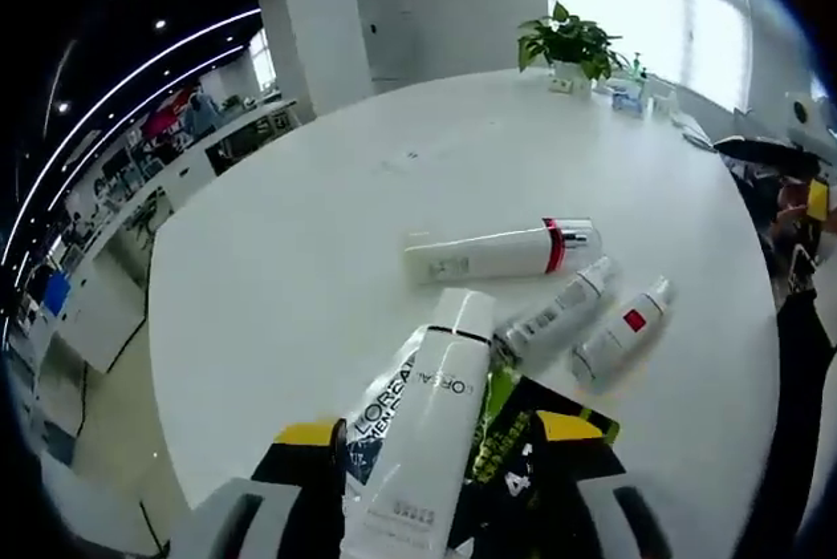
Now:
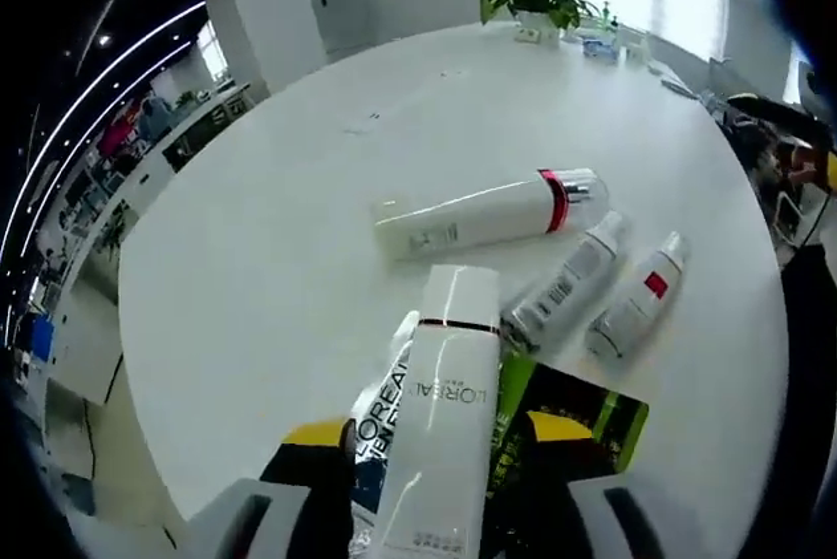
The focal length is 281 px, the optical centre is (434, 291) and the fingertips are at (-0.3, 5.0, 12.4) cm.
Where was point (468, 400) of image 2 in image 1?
[458, 391]
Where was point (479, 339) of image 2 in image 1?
[475, 346]
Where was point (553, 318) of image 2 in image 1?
[536, 338]
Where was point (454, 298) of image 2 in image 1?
[457, 314]
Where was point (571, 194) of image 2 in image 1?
[567, 241]
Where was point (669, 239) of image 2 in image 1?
[657, 283]
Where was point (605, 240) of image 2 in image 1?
[593, 281]
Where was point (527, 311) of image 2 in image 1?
[517, 332]
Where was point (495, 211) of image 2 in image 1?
[502, 251]
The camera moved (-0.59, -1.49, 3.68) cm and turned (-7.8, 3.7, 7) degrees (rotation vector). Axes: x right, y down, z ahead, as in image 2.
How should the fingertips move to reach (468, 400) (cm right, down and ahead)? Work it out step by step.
Match in image 1: (458, 391)
Lens distortion: small
Corrected for the turn = (458, 391) rotated by (7.8, -3.7, -7) degrees = (448, 347)
Disparity in y = 347 - 400 = -53 px
Pixels from centre = 347 - 291 = 56 px
Depth = (focal length · move down - pixels from centre · move ahead) / disparity = (281 · (-1.49) - 56 · 3.68) / (-53) = (-418.69 - 206.08) / (-53) = -624.77 / (-53) = 11.8 cm
Right of the camera ≈ 1.5 cm
Down from the camera ≈ 4.9 cm
From the fingertips = (right, down, depth) - fingertips = (1.5, 4.9, 11.8) - (-0.3, 5.0, 12.4) = (1.8, -0.1, -0.6) cm
Is that point where the fingertips would close? yes
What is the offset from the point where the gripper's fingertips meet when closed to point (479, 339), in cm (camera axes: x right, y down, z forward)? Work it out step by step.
Match in image 1: (475, 346)
Lens distortion: small
Corrected for the turn = (475, 346) rotated by (7.8, -3.7, -7) degrees = (460, 303)
Disparity in y = 303 - 339 = -36 px
Pixels from centre = 303 - 291 = 12 px
Depth = (focal length · move down - pixels from centre · move ahead) / disparity = (281 · (-1.49) - 12 · 3.68) / (-36) = (-418.69 - 44.16) / (-36) = -462.85 / (-36) = 12.9 cm
Right of the camera = (x - centre x) · depth / focal length = (479 - 434) · 12.9 / 281 = 2.1 cm
Down from the camera = (y - centre y) · depth / focal length = (339 - 291) · 12.9 / 281 = 2.2 cm
From the fingertips = (right, down, depth) - fingertips = (2.1, 2.2, 12.9) - (-0.3, 5.0, 12.4) = (2.4, -2.8, 0.5) cm
Is that point where the fingertips would close? no
